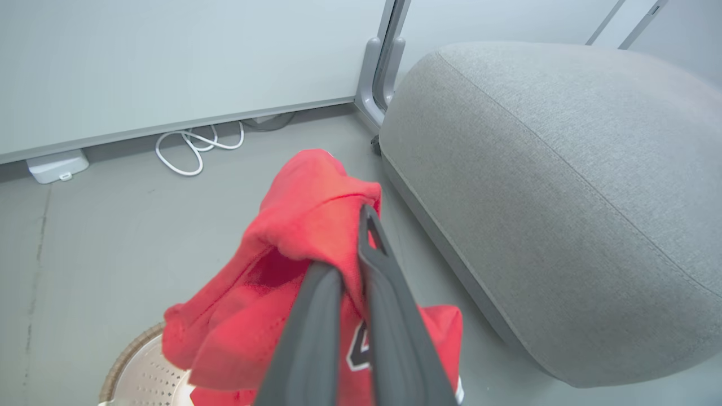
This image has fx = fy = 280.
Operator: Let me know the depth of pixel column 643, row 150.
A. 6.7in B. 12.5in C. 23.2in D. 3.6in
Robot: B.
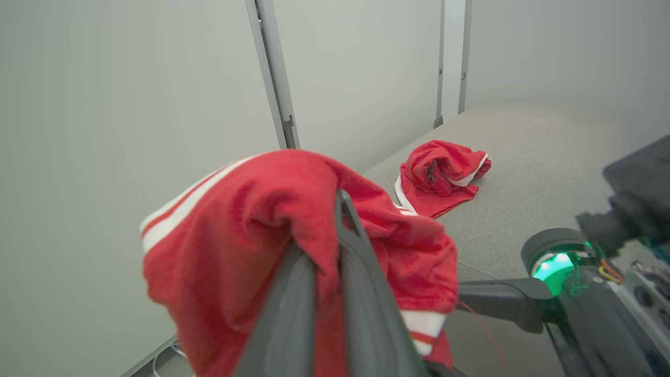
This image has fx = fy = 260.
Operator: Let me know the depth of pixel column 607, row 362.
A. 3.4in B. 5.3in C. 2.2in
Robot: A.
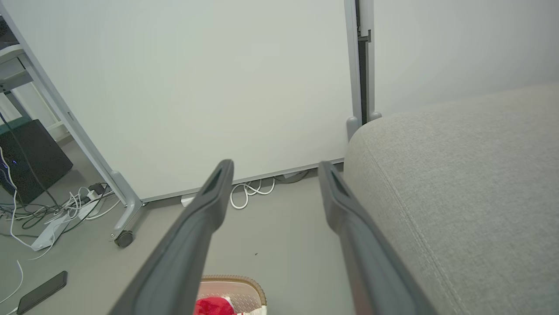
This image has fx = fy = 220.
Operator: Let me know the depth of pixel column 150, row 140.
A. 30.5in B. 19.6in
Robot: A.
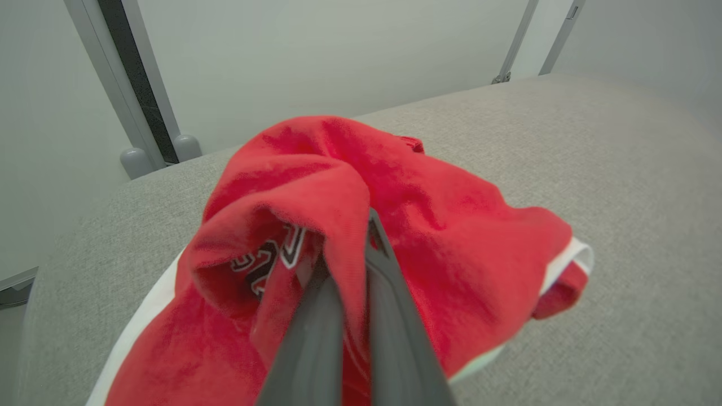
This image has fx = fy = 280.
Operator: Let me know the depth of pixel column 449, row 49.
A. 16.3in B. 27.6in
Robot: B.
